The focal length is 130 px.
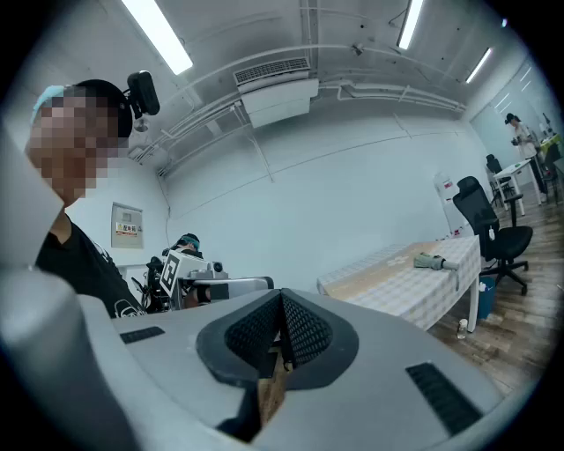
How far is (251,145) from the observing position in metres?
1.81

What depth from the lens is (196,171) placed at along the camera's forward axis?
6.141ft

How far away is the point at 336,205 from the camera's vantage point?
5.002 ft

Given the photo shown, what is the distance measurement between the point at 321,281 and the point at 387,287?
0.69 m

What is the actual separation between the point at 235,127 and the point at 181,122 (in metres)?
0.81

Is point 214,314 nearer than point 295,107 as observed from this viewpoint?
Yes

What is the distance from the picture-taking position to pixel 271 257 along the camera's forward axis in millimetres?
1539

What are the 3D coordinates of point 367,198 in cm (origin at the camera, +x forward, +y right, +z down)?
(148.3, 107.4, -33.1)

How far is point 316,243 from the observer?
149.3cm

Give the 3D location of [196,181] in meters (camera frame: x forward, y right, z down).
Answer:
(1.849, -1.347, -0.699)

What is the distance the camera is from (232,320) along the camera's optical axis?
2.59 inches

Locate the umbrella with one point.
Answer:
(435,261)

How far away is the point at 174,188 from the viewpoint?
1898 millimetres

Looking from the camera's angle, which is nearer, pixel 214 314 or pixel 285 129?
pixel 214 314

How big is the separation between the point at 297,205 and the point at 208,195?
4.226 ft

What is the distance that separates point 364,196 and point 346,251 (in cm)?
72.0

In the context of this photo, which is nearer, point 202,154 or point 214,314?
point 214,314

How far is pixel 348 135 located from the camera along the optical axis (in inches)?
64.93
